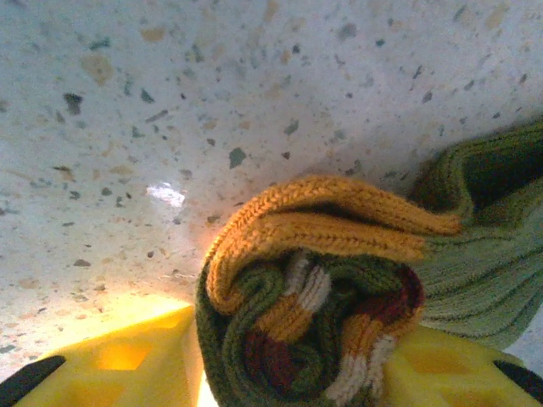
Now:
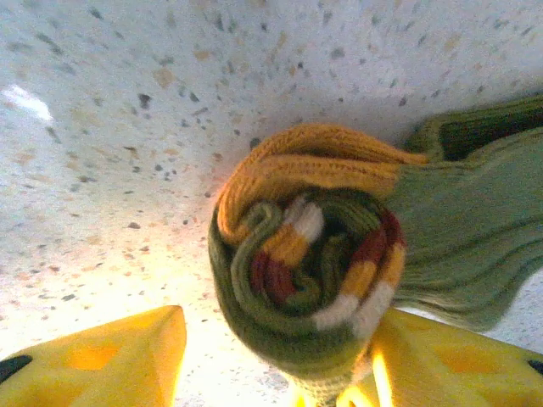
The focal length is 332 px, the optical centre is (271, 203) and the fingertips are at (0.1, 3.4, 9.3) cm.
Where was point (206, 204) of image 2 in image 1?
[176, 233]
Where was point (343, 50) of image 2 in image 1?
[355, 27]
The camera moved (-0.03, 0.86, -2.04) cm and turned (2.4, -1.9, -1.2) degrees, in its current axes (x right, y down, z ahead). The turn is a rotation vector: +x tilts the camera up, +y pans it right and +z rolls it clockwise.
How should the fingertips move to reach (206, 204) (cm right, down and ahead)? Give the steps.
Match in image 1: (176, 233)
Lens distortion: small
With the camera's turn undone = (176, 233) rotated by (-2.4, 1.9, 1.2) degrees = (187, 245)
Disparity in y = 245 − 204 = 41 px
Pixels from centre = 245 − 203 = 42 px
Depth = (focal length × move down − pixels from centre × move ahead) / disparity = (332 × 0.86 − 42 × (-2.04)) / 41 = (285.52 − (-85.68)) / 41 = 371.2 / 41 = 9.1 cm
Right of the camera = (x − centre x) × depth / focal length = (206 − 271) × 9.1 / 332 = -1.8 cm
Down from the camera = (y − centre y) × depth / focal length = (204 − 203) × 9.1 / 332 = 0.0 cm
From the fingertips = (right, down, depth) − fingertips = (-1.8, 0.0, 9.1) − (0.1, 3.4, 9.3) = (-1.9, -3.4, -0.2) cm
Between the fingers? no
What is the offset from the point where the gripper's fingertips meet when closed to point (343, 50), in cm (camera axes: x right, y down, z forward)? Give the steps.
Match in image 1: (355, 27)
Lens distortion: small
With the camera's turn undone = (355, 27) rotated by (-2.4, 1.9, 1.2) degrees = (368, 45)
Disparity in x = 368 − 343 = 25 px
Pixels from centre = 368 − 271 = 97 px
Depth = (focal length × move right − pixels from centre × move ahead) / disparity = (332 × (-0.03) − 97 × (-2.04)) / 25 = (-9.96 − (-197.88)) / 25 = 187.92 / 25 = 7.5 cm
Right of the camera = (x − centre x) × depth / focal length = (343 − 271) × 7.5 / 332 = 1.6 cm
Down from the camera = (y − centre y) × depth / focal length = (50 − 203) × 7.5 / 332 = -3.5 cm
From the fingertips = (right, down, depth) − fingertips = (1.6, -3.5, 7.5) − (0.1, 3.4, 9.3) = (1.5, -6.9, -1.8) cm
Between the fingers? no
